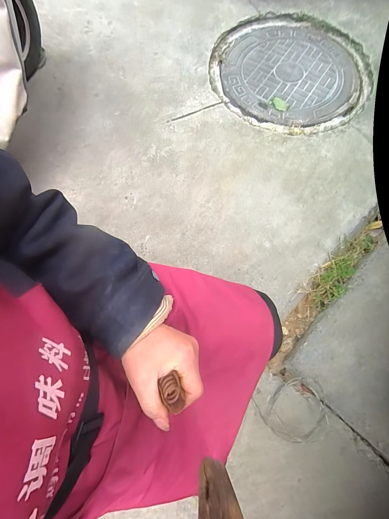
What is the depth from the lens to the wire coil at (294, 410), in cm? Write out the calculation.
Opposite edges: (283, 381), (311, 441)
Physical span across the view ~ 17.9 cm
Apparent span = sqrt((311 - 283)**2 + (441 - 381)**2) = 66 px
Focal length ~ 240 px
Distance from the camera = focal length * physical span / apparent span = 240 * 17.9 / 66 = 65.1 cm
